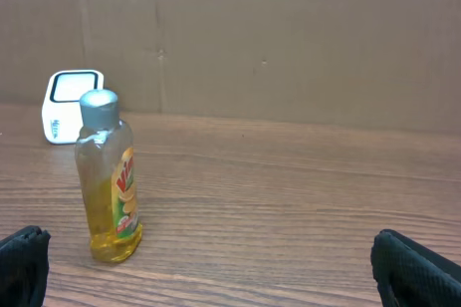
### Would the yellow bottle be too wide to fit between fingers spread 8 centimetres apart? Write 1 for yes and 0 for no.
0

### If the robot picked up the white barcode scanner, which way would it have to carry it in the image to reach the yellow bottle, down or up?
Down

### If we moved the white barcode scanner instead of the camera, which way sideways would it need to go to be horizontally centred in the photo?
Right

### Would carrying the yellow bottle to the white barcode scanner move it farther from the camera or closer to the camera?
Farther

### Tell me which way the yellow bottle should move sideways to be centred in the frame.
Right

